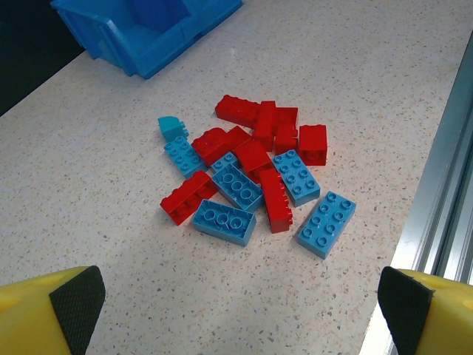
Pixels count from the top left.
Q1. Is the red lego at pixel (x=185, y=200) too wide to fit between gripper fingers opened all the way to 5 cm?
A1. No

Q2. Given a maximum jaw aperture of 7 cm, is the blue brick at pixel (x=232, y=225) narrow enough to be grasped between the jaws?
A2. Yes

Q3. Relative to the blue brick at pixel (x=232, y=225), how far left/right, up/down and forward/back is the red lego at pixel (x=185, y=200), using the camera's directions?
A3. 5.3 cm to the left, 2.6 cm up and 1.2 cm forward

